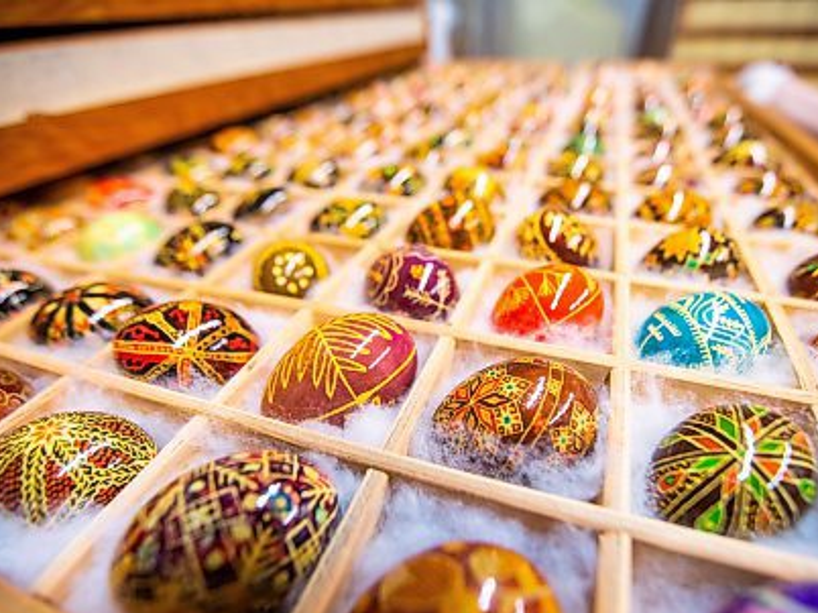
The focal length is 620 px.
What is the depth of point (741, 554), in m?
0.155
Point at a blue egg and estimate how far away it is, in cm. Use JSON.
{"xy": [707, 332], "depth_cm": 22.6}
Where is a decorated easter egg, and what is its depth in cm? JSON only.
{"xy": [224, 540], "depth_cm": 15.8}
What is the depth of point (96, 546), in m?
0.171
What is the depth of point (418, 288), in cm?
25.9
